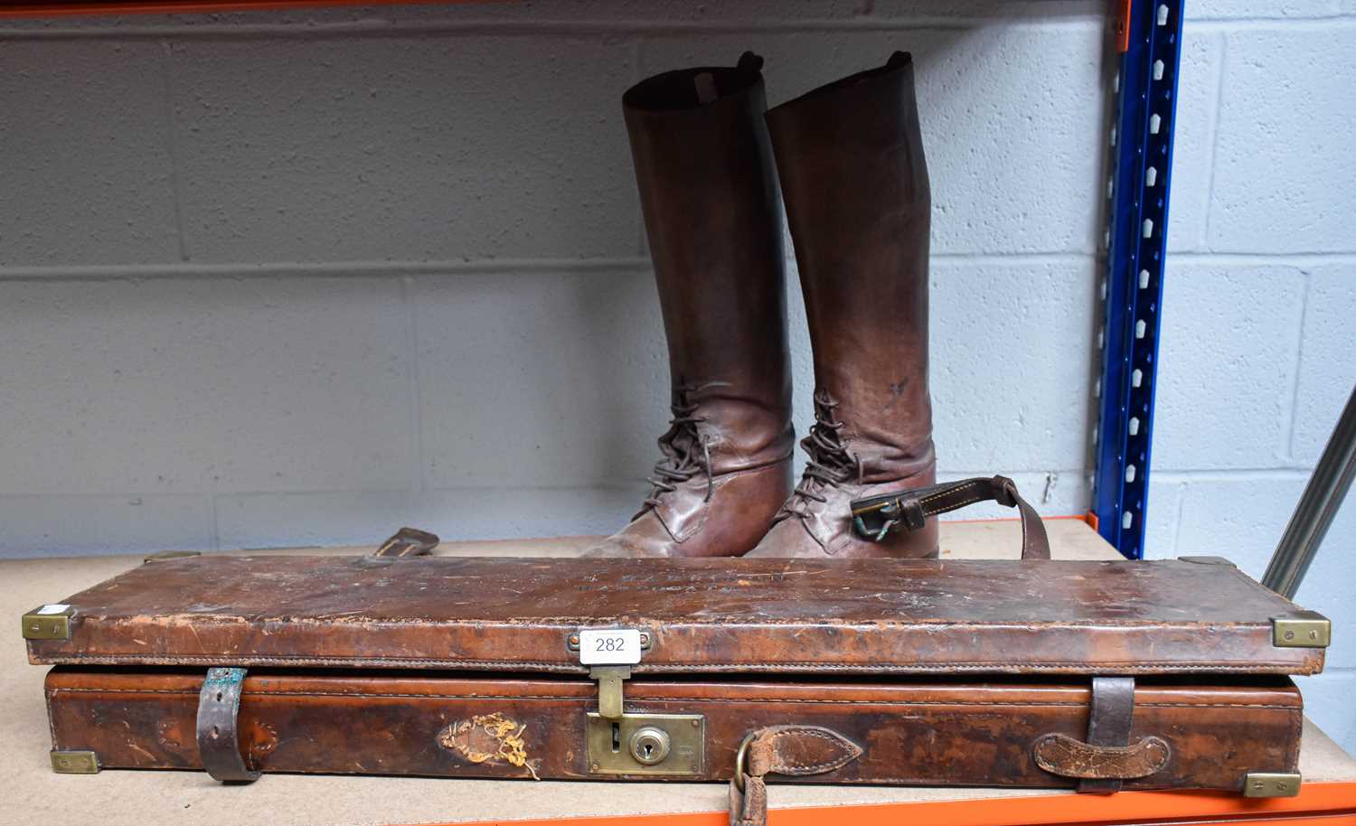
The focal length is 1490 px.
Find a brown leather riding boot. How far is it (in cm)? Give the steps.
Position in the image: (712, 314)
Edge pixels: (708, 70), (720, 554)
Size in pixels = sqrt((720 - 708)^2 + (554 - 70)^2) = 484 px
Actual size: about 40.8 cm
Distance from the camera = focal length * actual size / size in pixels = 1490 * 40.8 / 484 = 125.6 cm
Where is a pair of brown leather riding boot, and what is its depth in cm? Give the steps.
Position in the image: (748, 309)
Edge pixels: (759, 61), (784, 554)
Size in pixels = sqrt((784 - 759)^2 + (554 - 61)^2) = 494 px
Actual size: about 40.8 cm
Distance from the camera = focal length * actual size / size in pixels = 1490 * 40.8 / 494 = 123.1 cm
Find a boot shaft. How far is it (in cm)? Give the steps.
Position in the image: (865, 257)
Edge pixels: (845, 81), (886, 481)
Size in pixels = sqrt((886 - 845)^2 + (481 - 81)^2) = 402 px
Actual size: about 32.2 cm
Distance from the camera = focal length * actual size / size in pixels = 1490 * 32.2 / 402 = 119.3 cm
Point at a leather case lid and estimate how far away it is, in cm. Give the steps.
Position in the image: (683, 614)
Edge pixels: (29, 642), (1320, 652)
Size in pixels = sqrt((1320 - 29)^2 + (652 - 642)^2) = 1291 px
Actual size: about 86.2 cm
Distance from the camera = focal length * actual size / size in pixels = 1490 * 86.2 / 1291 = 99.5 cm
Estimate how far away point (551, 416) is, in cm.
146.9
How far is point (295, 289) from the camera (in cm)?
142.5
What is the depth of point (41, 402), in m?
1.435
